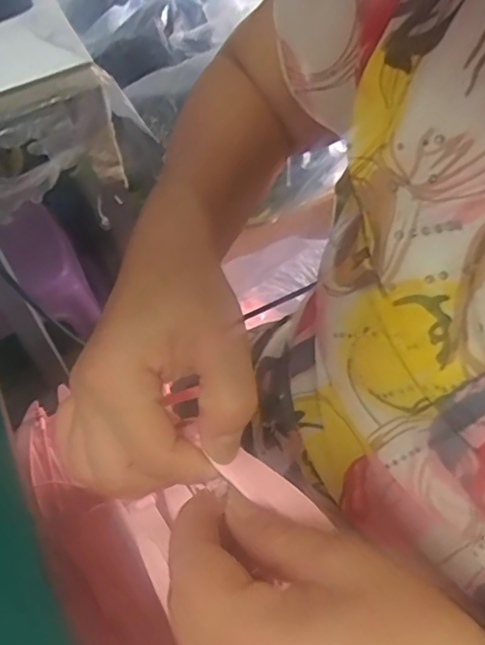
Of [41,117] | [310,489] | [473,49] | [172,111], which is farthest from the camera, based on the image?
[172,111]

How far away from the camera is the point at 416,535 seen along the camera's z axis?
11.59 inches

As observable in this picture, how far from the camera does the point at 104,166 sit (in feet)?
2.418

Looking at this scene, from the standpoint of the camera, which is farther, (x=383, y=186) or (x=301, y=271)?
(x=301, y=271)

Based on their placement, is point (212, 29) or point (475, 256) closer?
point (475, 256)

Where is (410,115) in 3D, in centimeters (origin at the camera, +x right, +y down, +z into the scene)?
(6.6, -8.1, 23.3)

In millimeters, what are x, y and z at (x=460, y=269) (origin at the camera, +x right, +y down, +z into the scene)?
(86, -21, 233)

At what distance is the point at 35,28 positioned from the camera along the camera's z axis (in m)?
0.689

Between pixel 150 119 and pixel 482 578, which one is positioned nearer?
pixel 482 578

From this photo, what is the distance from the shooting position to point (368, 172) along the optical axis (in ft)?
0.845

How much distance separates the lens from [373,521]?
0.302m

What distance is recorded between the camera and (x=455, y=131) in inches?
8.78

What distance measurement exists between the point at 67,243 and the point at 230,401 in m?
0.848

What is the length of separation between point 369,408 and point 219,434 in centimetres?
10.6

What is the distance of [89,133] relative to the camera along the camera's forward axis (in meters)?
0.694

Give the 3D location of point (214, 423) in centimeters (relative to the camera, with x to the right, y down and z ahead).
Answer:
(-1.1, 3.8, 21.1)

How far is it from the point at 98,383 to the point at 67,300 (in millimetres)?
846

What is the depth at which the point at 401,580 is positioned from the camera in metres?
0.166

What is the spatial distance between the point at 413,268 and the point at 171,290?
0.344 ft

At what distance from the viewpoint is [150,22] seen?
38.19 inches

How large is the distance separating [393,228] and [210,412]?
0.371ft

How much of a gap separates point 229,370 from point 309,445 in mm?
145

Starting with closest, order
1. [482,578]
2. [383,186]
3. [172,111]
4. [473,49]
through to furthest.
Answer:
[473,49]
[383,186]
[482,578]
[172,111]
